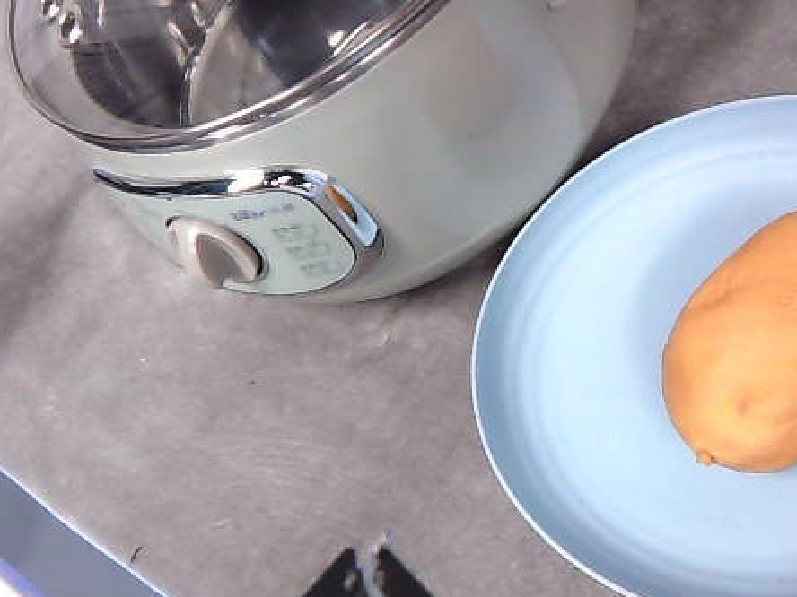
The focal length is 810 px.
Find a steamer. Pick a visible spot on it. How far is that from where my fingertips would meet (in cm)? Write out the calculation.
Where the fingertips would meet: pixel (365, 569), depth ≈ 13.4 cm
Steamer: pixel (370, 147), depth ≈ 27.9 cm
Forward = object depth − fingertip depth = 27.9 − 13.4 = 14.5 cm
Right of the fingertips ≈ 0.2 cm
Down from the fingertips ≈ -11.7 cm
Straight-line distance = √(forward² + right² + down²) = √(14.5² + 0.2² + (-11.7)²) = 18.6 cm
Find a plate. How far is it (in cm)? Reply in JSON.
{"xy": [586, 452], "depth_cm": 31.4}
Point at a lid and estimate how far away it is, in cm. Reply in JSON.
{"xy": [210, 60], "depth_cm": 41.3}
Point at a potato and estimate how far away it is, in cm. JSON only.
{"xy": [792, 336], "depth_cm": 24.4}
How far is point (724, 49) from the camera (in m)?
0.35
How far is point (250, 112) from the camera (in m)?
0.27
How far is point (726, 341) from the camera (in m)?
0.25
